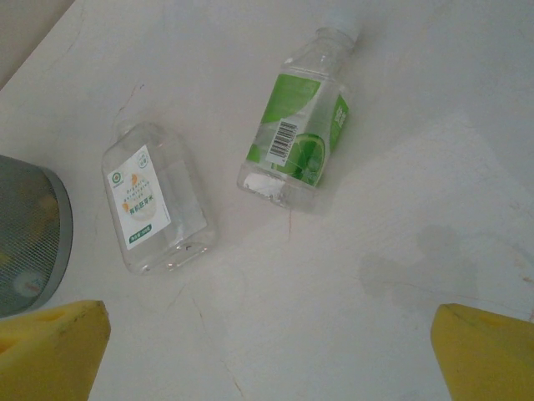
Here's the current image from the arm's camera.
<question>To centre the bottle seen at (163, 229) in a zoomed-in view, which direction should the image itself be dragged, right or left?
[A] left
[B] right</question>
<answer>B</answer>
<question>Which side of the image has the bottle seen at (163, 229) in it, right or left?
[A] right
[B] left</question>
<answer>B</answer>
